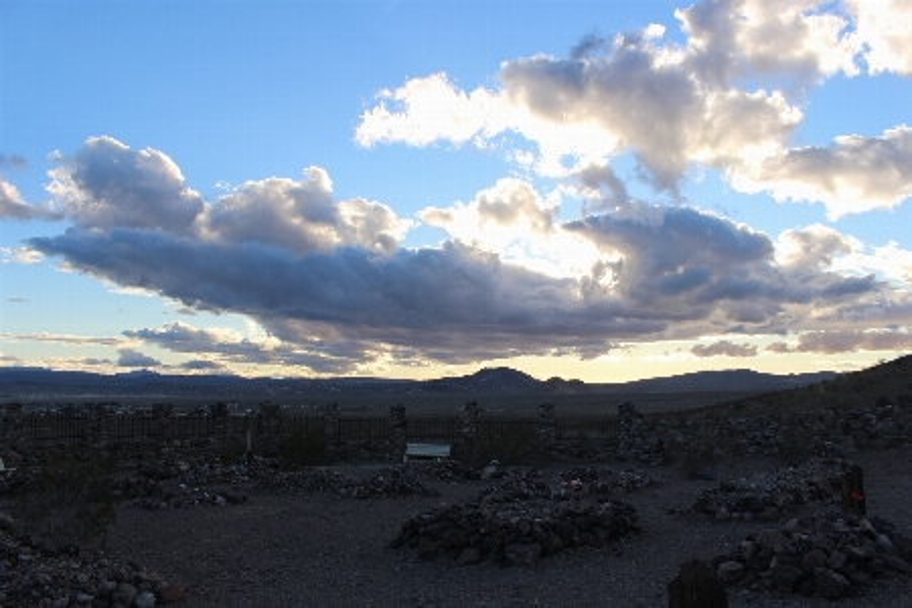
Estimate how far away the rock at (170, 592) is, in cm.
1050.0
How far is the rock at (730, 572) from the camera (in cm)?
1010.9
